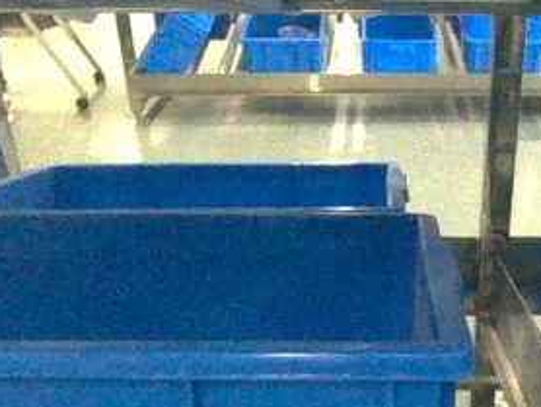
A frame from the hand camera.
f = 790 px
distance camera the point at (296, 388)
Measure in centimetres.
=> 37.8cm
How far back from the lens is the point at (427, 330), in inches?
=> 17.8in
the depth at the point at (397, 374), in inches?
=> 13.9in
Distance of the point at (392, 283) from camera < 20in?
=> no
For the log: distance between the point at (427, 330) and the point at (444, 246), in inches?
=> 4.3in
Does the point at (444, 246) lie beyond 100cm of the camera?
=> no
